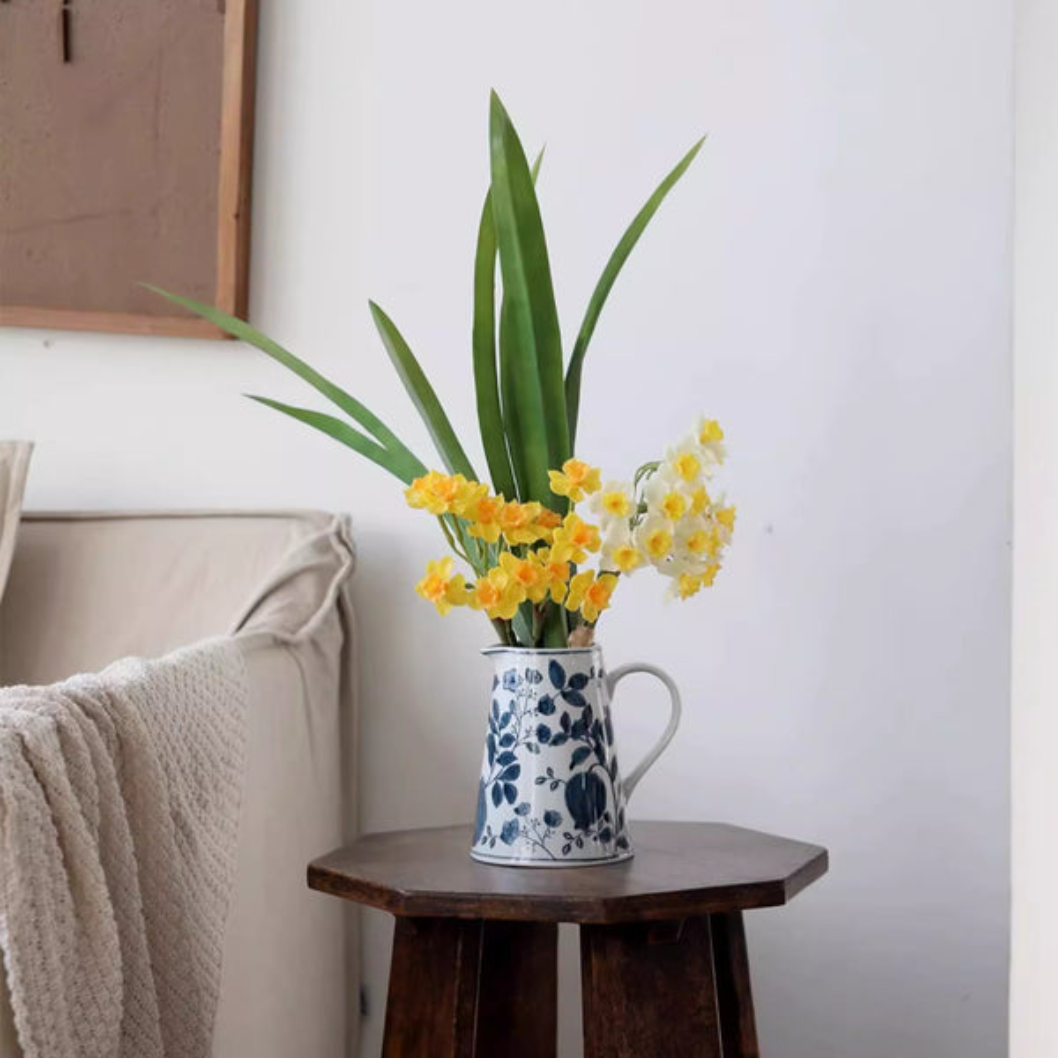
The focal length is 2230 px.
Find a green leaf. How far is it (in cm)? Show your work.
Pixel: (526, 311)
Edge pixels: (494, 92), (547, 501)
Size in the image = √((547 - 494)² + (501 - 92)²) = 412 px
True size ≈ 32.1 cm
Distance = focal length × true size / size in the image = 2230 × 32.1 / 412 = 173.7 cm
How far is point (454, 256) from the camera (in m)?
2.14
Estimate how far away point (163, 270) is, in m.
2.13
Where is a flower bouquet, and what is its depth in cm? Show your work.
Pixel: (538, 522)
Edge pixels: (491, 104), (586, 861)
Size in the image = √((586 - 491)² + (861 - 104)²) = 763 px
True size ≈ 58.0 cm
Distance = focal length × true size / size in the image = 2230 × 58.0 / 763 = 169.5 cm
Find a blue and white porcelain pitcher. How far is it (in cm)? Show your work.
Pixel: (556, 760)
Edge pixels: (543, 866), (570, 648)
Size in the image = √((570 - 543)² + (866 - 648)²) = 220 px
True size ≈ 16.7 cm
Distance = focal length × true size / size in the image = 2230 × 16.7 / 220 = 169.3 cm
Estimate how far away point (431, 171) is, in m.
2.15
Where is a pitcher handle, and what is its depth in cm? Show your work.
Pixel: (669, 727)
Edge pixels: (630, 796), (648, 665)
Size in the image = √((648 - 630)² + (796 - 665)²) = 132 px
True size ≈ 10.4 cm
Distance = focal length × true size / size in the image = 2230 × 10.4 / 132 = 175.7 cm
